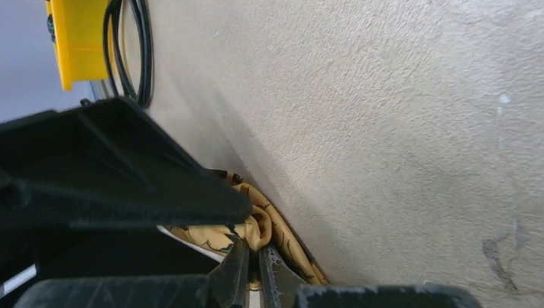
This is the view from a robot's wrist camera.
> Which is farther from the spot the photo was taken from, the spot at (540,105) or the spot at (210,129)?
the spot at (210,129)
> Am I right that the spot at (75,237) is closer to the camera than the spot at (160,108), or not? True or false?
true
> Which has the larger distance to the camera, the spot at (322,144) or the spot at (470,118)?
the spot at (322,144)
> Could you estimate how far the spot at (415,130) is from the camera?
approximately 87 millimeters
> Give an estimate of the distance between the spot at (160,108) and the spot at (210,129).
approximately 103 millimeters
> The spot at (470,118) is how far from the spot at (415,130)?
approximately 14 millimeters
